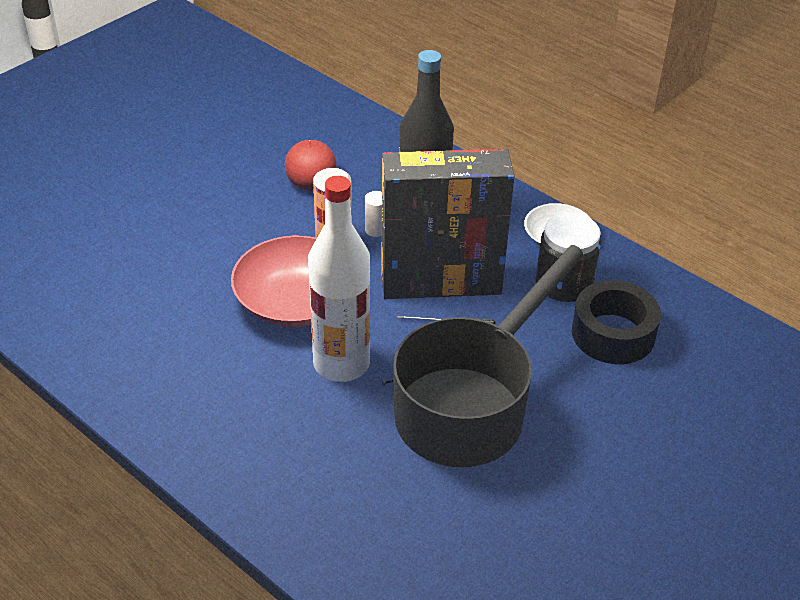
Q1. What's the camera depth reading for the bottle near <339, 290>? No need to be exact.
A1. Approx. 1.5 metres.

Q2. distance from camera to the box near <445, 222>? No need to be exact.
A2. Approx. 1.6 metres.

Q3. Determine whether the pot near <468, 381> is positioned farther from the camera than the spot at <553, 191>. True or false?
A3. False.

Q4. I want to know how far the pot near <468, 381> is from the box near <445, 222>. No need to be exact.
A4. Approx. 0.2 metres.

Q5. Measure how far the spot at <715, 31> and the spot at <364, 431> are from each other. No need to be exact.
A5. Approx. 2.3 metres.

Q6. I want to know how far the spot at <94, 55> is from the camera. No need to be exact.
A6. Approx. 2.1 metres.

